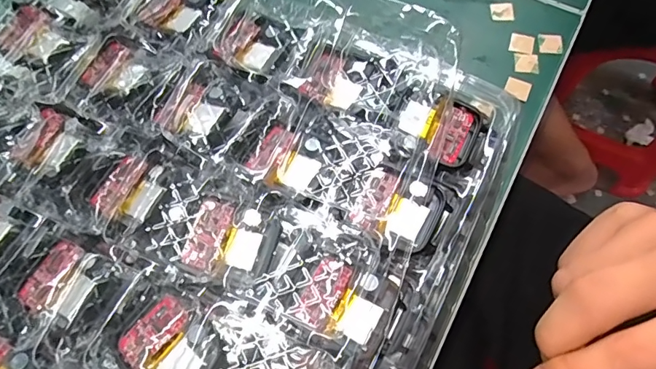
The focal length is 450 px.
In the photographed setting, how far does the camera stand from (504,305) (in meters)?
0.470

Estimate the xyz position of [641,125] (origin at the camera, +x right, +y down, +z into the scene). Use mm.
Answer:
(772, -147, 1121)

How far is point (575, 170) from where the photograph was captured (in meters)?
0.937

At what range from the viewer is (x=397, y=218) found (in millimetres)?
210

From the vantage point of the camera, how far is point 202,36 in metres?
0.228

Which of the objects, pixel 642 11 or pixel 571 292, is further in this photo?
pixel 642 11

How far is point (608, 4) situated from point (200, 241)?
716 mm

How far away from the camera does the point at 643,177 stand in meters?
1.012

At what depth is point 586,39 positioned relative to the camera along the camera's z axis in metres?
0.743

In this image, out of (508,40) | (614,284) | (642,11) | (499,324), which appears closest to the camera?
(614,284)

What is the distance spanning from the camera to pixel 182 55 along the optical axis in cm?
22.9

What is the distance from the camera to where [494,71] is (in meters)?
0.297

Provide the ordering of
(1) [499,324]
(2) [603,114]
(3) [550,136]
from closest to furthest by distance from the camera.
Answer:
(1) [499,324] → (3) [550,136] → (2) [603,114]

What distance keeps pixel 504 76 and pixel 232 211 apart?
200mm

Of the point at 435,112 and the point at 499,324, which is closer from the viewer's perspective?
the point at 435,112

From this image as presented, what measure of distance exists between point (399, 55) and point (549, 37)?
0.479 feet

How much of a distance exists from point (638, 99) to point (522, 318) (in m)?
1.034

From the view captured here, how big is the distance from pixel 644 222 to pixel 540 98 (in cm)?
11.7

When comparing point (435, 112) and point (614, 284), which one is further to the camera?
point (435, 112)

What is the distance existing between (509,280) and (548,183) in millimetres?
550

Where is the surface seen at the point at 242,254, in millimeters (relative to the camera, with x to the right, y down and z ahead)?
(-38, 31, 202)

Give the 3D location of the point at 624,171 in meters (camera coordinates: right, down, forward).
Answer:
(0.658, -0.030, 1.009)

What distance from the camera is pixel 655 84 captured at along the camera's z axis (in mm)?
1164
